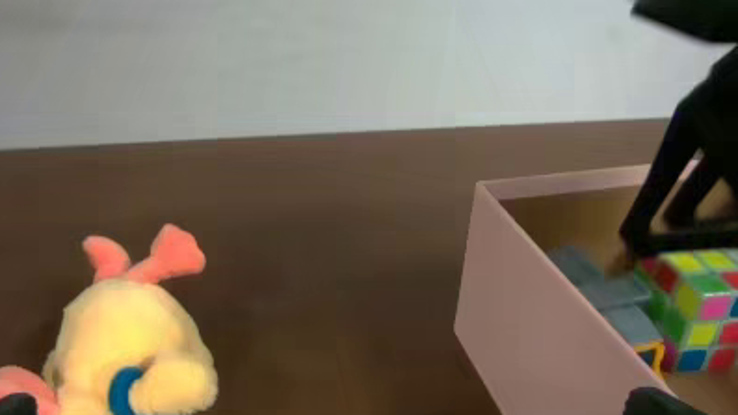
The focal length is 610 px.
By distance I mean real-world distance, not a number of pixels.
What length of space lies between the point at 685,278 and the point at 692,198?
0.073 m

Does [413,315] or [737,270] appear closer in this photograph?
[737,270]

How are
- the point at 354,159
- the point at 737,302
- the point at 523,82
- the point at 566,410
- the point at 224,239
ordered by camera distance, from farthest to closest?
the point at 523,82, the point at 354,159, the point at 224,239, the point at 737,302, the point at 566,410

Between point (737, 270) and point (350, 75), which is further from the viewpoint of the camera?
point (350, 75)

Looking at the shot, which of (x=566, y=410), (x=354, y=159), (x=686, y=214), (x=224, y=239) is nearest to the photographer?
(x=566, y=410)

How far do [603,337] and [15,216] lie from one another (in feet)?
1.452

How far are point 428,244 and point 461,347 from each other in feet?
0.368

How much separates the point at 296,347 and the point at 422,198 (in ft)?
0.682

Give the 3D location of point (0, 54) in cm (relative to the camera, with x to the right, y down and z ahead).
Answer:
(-33.9, -14.0, 53.7)

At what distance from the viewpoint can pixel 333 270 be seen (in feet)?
1.384

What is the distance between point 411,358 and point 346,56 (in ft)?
1.153

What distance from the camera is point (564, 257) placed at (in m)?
0.331

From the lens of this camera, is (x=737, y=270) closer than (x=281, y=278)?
Yes

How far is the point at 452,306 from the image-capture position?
1.293ft

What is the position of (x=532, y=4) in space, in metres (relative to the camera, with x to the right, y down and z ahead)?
(0.165, -0.206, 0.621)

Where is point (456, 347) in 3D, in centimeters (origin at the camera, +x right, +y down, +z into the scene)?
(5.1, 8.3, 36.0)

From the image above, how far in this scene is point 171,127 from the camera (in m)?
0.601

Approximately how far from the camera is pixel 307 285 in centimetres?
40.8

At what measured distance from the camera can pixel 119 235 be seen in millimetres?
451

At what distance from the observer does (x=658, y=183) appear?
26.6cm

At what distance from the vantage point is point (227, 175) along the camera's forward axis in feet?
1.777

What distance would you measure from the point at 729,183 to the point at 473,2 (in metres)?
0.422

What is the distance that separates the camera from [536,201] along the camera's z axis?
1.095ft
